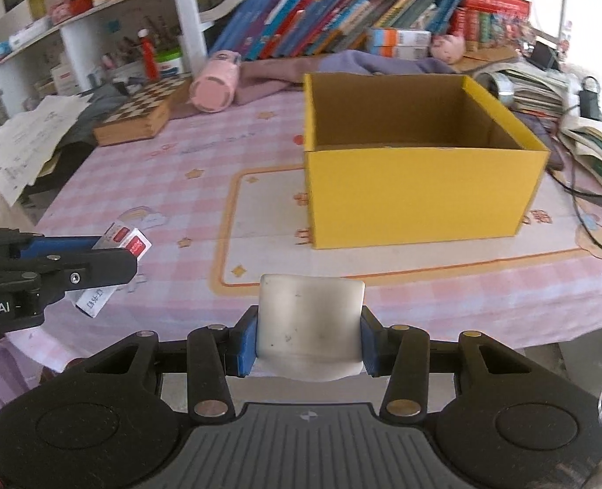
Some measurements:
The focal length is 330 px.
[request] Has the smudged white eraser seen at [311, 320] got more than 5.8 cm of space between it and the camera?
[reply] yes
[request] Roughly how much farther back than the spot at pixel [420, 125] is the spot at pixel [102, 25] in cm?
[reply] approximately 30.5 cm
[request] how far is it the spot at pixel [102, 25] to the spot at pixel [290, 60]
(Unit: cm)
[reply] approximately 72.9 cm
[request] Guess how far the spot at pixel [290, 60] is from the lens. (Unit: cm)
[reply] approximately 63.4 cm
